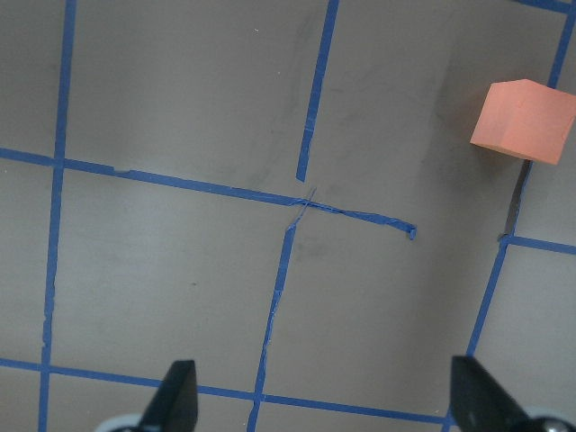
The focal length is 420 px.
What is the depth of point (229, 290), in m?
0.462
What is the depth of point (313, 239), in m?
0.453
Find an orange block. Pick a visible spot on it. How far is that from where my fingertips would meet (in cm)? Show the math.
Where the fingertips would meet: pixel (320, 367), depth ~ 16.0 cm
Orange block: pixel (526, 117), depth ~ 37.6 cm
Ahead = object depth - fingertip depth = 37.6 - 16.0 = 21.6 cm
Right of the fingertips ~ 20.2 cm
Down from the fingertips ~ -14.8 cm
Total distance = sqrt(ahead**2 + right**2 + down**2) = sqrt(21.6**2 + 20.2**2 + (-14.8)**2) = 33.1 cm
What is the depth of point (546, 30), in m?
0.415
